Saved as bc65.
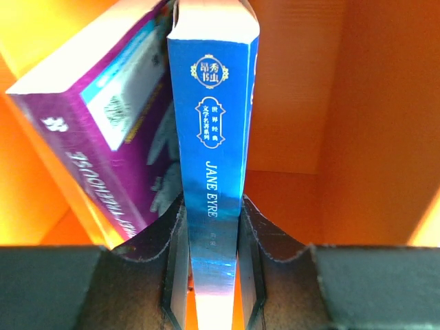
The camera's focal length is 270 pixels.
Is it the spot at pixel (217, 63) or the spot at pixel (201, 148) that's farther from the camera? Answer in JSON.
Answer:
{"result": "spot at pixel (201, 148)"}
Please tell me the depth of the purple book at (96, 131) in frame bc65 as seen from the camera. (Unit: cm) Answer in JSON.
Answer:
{"result_cm": 9.4}
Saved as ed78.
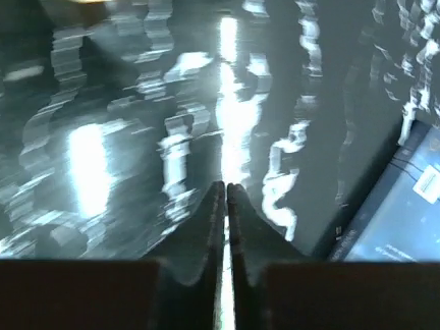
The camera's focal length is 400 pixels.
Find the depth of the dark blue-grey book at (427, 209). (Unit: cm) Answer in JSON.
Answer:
{"result_cm": 32.0}
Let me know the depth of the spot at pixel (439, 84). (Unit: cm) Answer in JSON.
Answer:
{"result_cm": 30.0}
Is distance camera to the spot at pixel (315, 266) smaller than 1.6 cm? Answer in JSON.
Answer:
{"result": false}
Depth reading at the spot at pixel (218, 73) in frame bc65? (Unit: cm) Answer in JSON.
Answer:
{"result_cm": 7.8}
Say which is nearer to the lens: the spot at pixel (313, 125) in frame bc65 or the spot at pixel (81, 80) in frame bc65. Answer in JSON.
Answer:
{"result": "spot at pixel (81, 80) in frame bc65"}
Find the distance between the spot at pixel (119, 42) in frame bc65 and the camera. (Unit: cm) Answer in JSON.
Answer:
{"result_cm": 10.2}
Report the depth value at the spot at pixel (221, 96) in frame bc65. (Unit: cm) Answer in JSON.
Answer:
{"result_cm": 8.3}
